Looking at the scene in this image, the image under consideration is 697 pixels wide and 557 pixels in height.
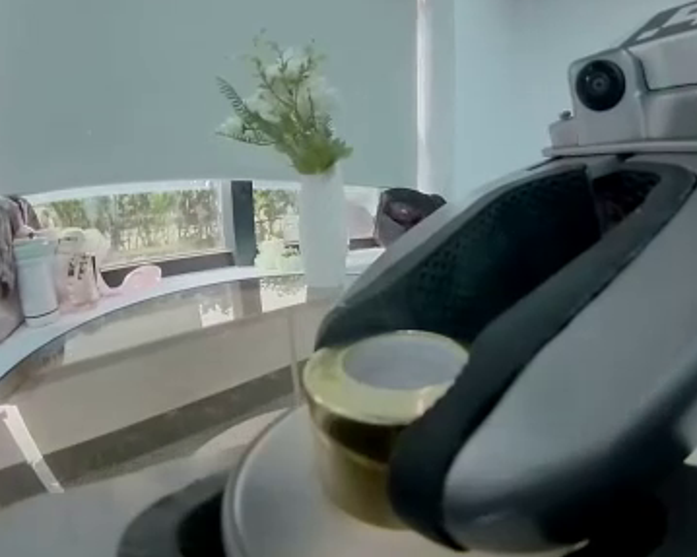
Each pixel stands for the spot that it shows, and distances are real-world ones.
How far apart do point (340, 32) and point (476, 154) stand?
3.072 ft

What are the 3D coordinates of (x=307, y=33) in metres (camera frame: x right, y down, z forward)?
(-0.189, -0.962, 0.984)

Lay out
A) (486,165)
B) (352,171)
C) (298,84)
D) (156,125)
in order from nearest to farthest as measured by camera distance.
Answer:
1. (298,84)
2. (156,125)
3. (352,171)
4. (486,165)

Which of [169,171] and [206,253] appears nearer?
[169,171]

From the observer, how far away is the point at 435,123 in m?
1.434

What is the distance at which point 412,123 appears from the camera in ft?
4.761

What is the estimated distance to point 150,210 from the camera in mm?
903

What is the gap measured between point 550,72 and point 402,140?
116.3 cm

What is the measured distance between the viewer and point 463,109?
137.4 cm

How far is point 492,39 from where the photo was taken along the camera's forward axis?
4.829 feet

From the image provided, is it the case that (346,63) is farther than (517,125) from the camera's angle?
No

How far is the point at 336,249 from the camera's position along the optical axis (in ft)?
1.544

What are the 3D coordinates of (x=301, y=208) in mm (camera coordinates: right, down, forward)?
(-73, -108, 451)

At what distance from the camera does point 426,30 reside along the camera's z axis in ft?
4.428

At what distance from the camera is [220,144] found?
0.898m

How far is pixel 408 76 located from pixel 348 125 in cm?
53.8

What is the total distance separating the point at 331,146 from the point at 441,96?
1.337m

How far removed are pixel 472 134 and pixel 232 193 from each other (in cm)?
127.5

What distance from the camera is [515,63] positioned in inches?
60.98

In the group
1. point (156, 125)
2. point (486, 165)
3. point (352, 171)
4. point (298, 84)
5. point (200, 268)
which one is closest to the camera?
point (298, 84)

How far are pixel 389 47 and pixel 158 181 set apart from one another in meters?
1.221

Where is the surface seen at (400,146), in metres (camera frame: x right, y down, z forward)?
(0.256, -0.685, 1.427)

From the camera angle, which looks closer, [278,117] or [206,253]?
[278,117]
